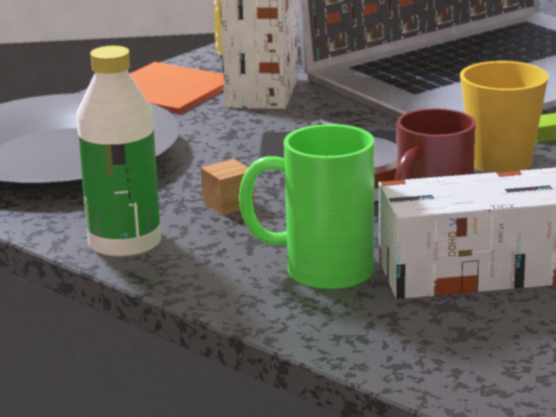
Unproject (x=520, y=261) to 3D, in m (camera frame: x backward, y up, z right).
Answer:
(-1.113, -0.041, 0.186)

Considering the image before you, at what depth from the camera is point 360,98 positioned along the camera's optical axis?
1.50 meters

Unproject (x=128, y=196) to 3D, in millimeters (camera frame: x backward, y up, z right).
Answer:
(-1175, 9, -121)

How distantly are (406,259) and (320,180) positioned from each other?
0.09 meters

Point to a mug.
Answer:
(322, 205)

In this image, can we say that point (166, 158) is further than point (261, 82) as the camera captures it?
No

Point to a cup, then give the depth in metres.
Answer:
(504,112), 1.294 metres

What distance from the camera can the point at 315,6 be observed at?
1.56m

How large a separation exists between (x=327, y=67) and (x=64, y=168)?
35.7 centimetres

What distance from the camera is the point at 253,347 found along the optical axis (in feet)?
3.46

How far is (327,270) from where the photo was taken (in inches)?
44.30

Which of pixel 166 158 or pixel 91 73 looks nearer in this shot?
pixel 166 158

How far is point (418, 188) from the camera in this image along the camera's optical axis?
1.13 metres

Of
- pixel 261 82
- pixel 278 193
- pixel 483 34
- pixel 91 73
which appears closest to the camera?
pixel 278 193

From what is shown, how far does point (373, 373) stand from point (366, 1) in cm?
67.8

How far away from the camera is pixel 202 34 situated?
4305mm

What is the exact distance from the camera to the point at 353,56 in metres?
1.60

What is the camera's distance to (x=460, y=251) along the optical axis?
3.615 ft

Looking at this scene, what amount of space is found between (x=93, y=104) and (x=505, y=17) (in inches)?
28.21
